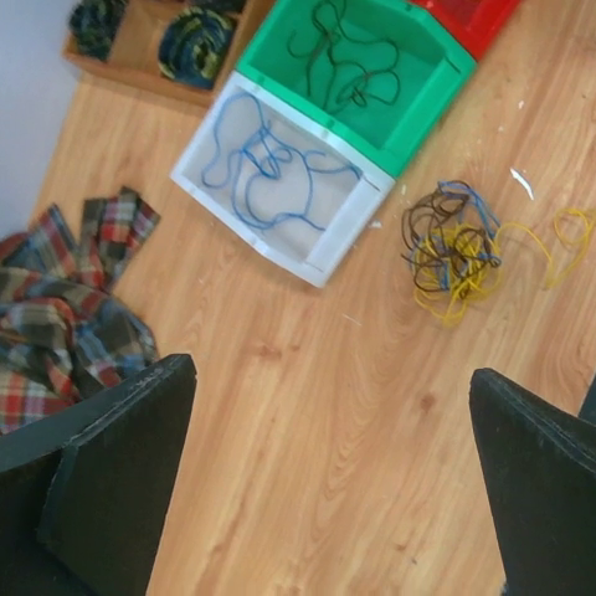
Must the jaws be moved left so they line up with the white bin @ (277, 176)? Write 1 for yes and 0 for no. 1
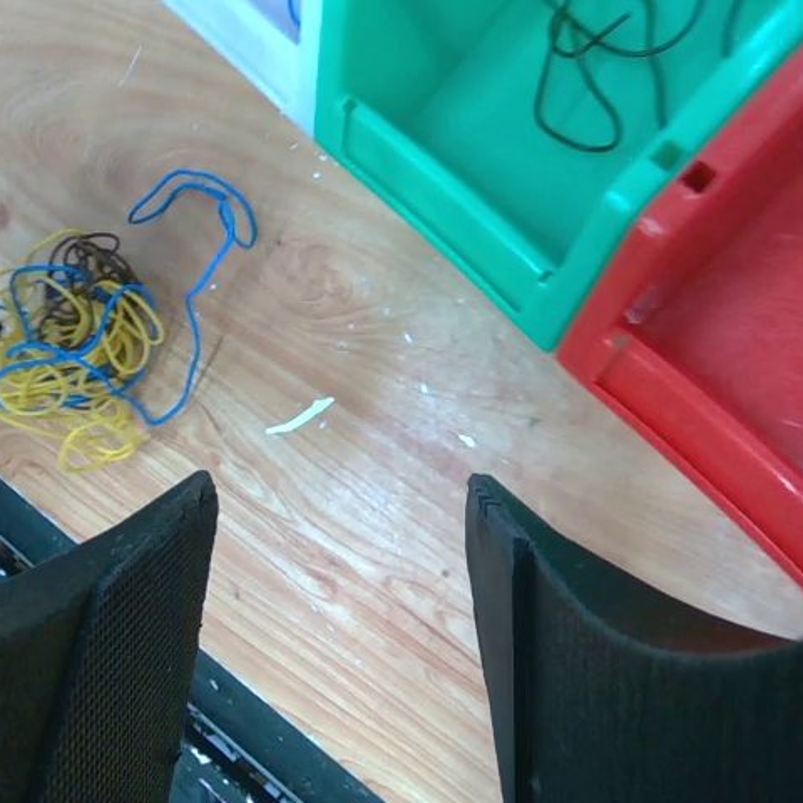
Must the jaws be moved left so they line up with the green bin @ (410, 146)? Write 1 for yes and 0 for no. 0
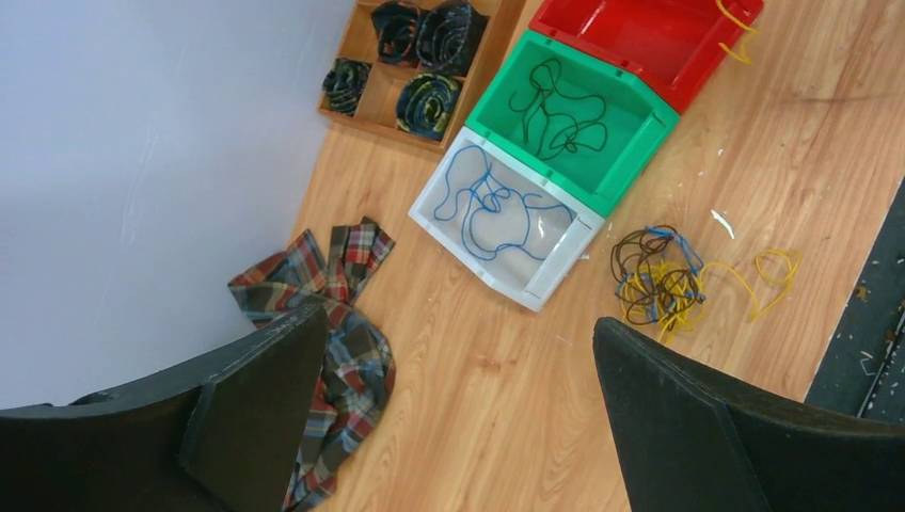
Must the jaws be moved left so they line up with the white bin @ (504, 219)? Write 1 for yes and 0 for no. 0
